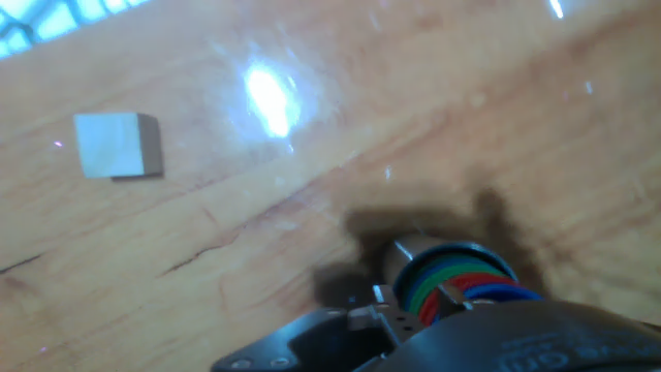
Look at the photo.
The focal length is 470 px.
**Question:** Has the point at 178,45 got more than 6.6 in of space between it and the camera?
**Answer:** yes

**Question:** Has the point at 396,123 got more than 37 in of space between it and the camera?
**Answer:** no

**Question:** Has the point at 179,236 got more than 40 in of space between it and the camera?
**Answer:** no

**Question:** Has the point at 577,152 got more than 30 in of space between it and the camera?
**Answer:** no

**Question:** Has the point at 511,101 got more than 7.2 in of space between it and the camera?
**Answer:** yes

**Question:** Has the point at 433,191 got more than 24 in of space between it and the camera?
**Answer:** no

